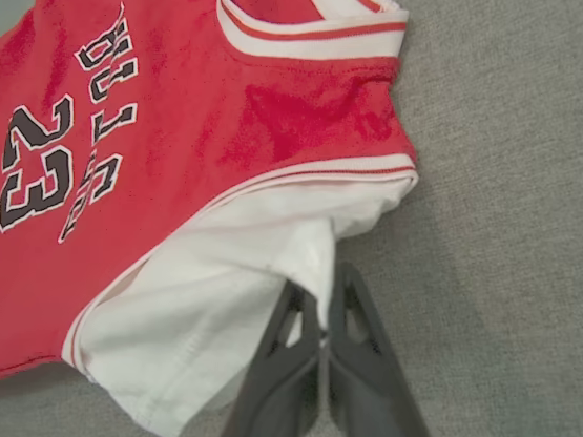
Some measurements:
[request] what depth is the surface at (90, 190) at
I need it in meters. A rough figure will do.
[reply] about 0.30 m
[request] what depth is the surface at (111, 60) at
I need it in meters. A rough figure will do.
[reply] about 0.33 m
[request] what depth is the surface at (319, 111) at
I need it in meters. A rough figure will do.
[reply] about 0.22 m
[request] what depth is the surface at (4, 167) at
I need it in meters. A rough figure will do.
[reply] about 0.37 m
